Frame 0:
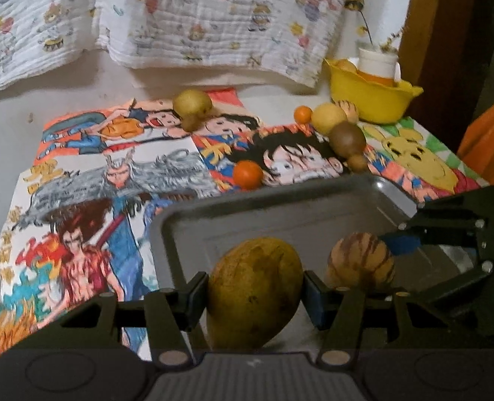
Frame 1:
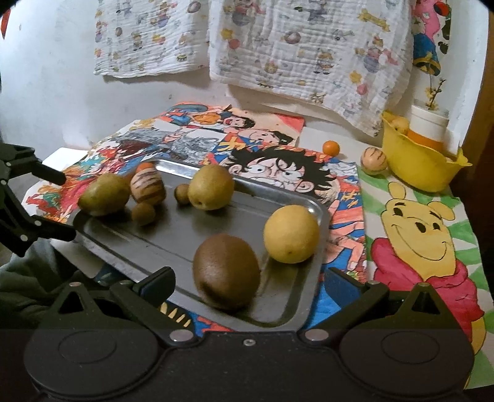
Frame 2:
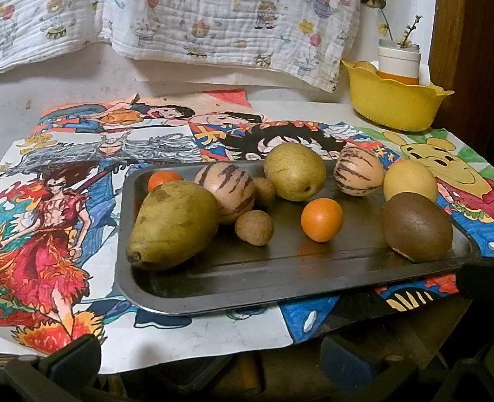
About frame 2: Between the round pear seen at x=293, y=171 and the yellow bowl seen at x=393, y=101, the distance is 14.3 inches.
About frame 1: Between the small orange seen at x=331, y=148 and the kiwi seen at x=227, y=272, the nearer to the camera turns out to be the kiwi.
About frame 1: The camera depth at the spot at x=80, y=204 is 9.4 inches.
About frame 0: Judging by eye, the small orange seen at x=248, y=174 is 12.1 inches from the camera.
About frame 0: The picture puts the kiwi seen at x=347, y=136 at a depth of 14.9 inches.
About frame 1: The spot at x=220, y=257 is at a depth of 7.0 inches.
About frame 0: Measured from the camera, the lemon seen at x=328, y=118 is 16.5 inches away.
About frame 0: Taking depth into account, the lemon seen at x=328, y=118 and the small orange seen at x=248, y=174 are 7.9 inches apart.
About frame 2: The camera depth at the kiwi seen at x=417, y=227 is 9.5 inches.
